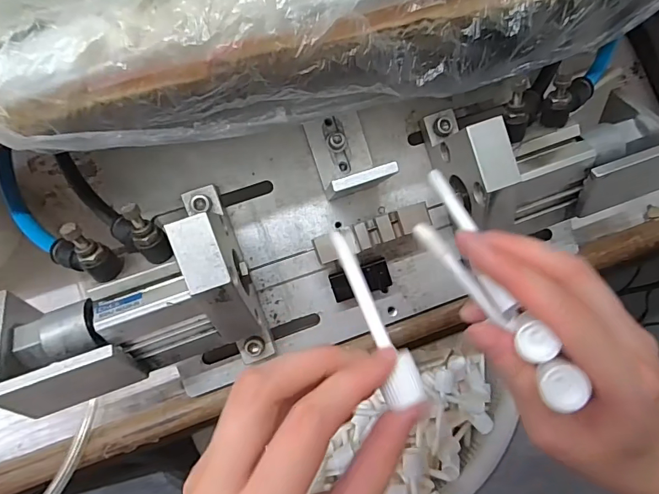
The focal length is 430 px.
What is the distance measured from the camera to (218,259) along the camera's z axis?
0.689 ft

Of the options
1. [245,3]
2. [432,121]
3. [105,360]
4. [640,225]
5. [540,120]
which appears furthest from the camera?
[640,225]

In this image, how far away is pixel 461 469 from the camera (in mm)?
436

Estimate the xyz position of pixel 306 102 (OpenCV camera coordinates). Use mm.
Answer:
(-11, -73, 219)

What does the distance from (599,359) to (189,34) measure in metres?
0.202

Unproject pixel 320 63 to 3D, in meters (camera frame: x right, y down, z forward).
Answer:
(-0.003, -0.077, 0.183)

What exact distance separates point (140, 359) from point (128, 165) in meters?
0.120

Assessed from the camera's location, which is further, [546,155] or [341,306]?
[341,306]

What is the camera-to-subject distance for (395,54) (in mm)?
193

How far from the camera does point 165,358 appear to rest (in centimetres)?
23.9

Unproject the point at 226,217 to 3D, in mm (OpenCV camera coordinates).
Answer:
(-64, -18, 276)

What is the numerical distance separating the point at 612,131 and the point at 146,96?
256 millimetres

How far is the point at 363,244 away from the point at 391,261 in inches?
1.63

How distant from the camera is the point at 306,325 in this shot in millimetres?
281

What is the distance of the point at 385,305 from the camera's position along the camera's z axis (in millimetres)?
285

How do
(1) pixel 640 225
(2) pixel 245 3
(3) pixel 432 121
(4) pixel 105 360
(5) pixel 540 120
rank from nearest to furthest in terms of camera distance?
(2) pixel 245 3 → (4) pixel 105 360 → (5) pixel 540 120 → (3) pixel 432 121 → (1) pixel 640 225

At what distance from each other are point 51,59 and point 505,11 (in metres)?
0.186

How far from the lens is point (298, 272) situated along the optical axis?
0.281 metres

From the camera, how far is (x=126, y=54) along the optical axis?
170 millimetres

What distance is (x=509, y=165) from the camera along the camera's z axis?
21.8 centimetres

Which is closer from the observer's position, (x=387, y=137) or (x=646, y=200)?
(x=387, y=137)

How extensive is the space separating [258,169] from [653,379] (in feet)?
0.756

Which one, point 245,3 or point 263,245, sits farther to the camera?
point 263,245
